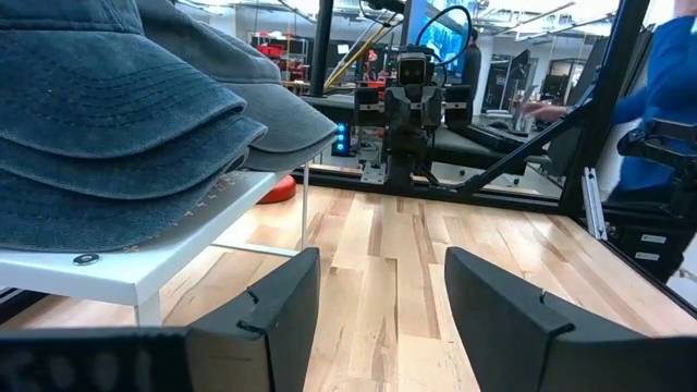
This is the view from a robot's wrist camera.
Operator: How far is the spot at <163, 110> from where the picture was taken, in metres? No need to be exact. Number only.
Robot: 0.16
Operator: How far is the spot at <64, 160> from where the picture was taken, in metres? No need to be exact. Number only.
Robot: 0.15
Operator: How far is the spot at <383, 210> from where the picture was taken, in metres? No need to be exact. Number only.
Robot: 0.52
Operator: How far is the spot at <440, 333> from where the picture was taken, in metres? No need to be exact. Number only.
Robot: 0.31
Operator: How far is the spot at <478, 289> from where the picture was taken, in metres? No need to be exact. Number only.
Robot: 0.08
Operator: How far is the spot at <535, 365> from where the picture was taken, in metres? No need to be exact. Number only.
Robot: 0.06
